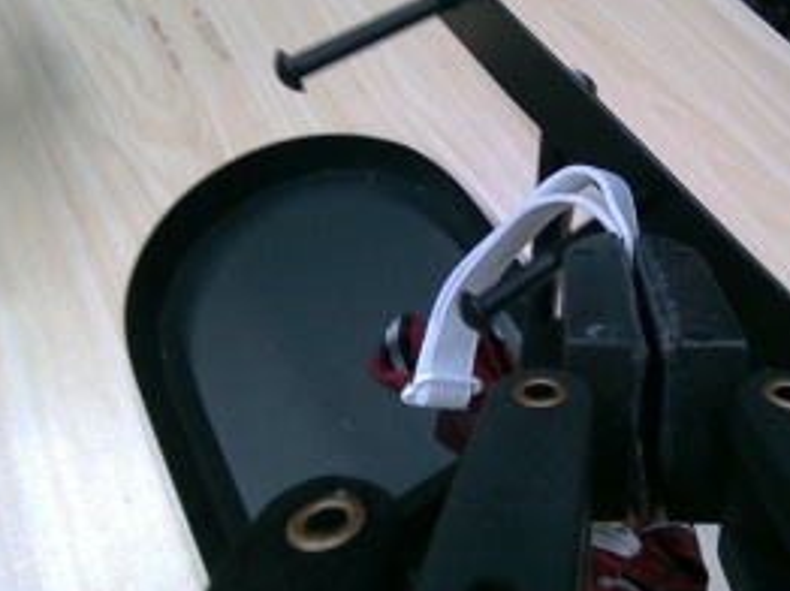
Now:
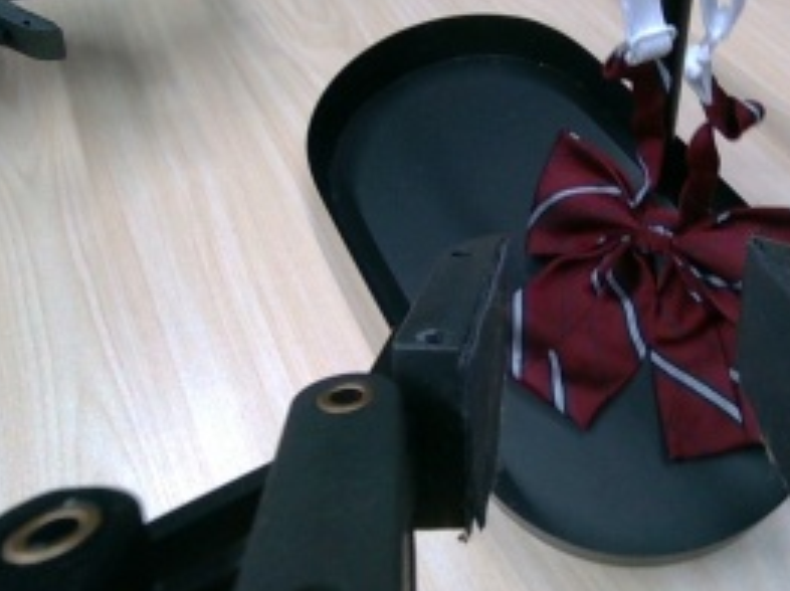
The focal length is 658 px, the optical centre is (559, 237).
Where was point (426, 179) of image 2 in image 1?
[276, 335]
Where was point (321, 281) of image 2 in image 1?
[137, 472]
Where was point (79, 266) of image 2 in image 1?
out of view
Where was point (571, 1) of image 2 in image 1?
[461, 102]
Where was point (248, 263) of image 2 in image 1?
[46, 445]
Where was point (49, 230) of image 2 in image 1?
out of view
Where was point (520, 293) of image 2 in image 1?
hidden
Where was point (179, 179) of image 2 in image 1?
out of view
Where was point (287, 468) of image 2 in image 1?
on the gripper
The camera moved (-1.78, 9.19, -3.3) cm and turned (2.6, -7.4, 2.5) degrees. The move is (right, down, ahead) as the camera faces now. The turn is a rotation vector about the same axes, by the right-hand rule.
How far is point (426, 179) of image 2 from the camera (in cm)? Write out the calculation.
Match in image 1: (276, 335)
Lens distortion: small
Corrected for the turn = (276, 335) rotated by (-2.6, 7.4, -2.5) degrees = (375, 371)
Parallax in y = 371 - 179 = 192 px
Pixels from centre = 371 - 237 = 134 px
Depth = (focal length · move down - pixels from centre · move ahead) / parallax = (658 · 9.19 - 134 · (-3.3)) / 192 = (6047.02 - (-442.2)) / 192 = 6489.22 / 192 = 33.8 cm
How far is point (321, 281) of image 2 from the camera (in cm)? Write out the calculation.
Match in image 1: (137, 472)
Lens distortion: small
Corrected for the turn = (137, 472) rotated by (-2.6, 7.4, -2.5) degrees = (253, 504)
Parallax in y = 504 - 281 = 223 px
Pixels from centre = 504 - 237 = 267 px
Depth = (focal length · move down - pixels from centre · move ahead) / parallax = (658 · 9.19 - 267 · (-3.3)) / 223 = (6047.02 - (-881.1)) / 223 = 6928.12 / 223 = 31.1 cm
